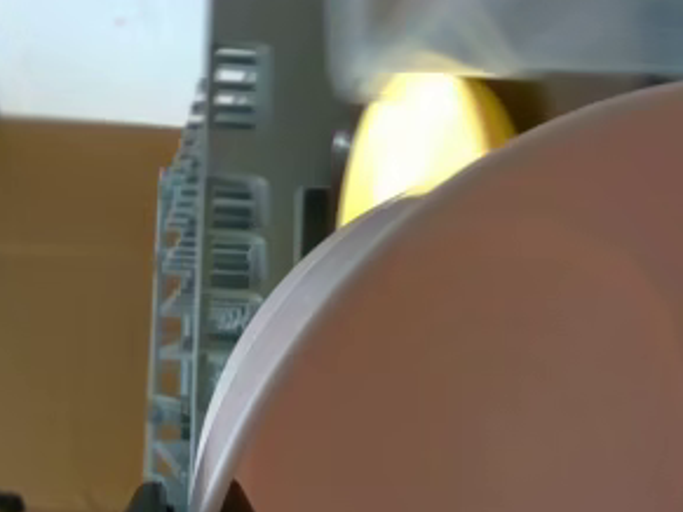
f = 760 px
Which is further into the scene, the spot at pixel (355, 433) or the spot at pixel (257, 290)?
Answer:
spot at pixel (257, 290)
Is the spot at pixel (548, 344) in excess of 96 mm from the lens?
Answer:
Yes
the depth at the spot at pixel (602, 487) (millimeters)? Digits only.
Answer:
150
Which is nearer in depth, the spot at pixel (113, 438) or the spot at pixel (181, 45)?
Answer:
spot at pixel (181, 45)
What distance separates the spot at pixel (332, 170) from the camera (millimeters)? Digits only.
Answer:
527
I'm wondering how far the spot at pixel (355, 433) is from the spot at pixel (181, 45). [millimeters] Digits only.
Answer:
841
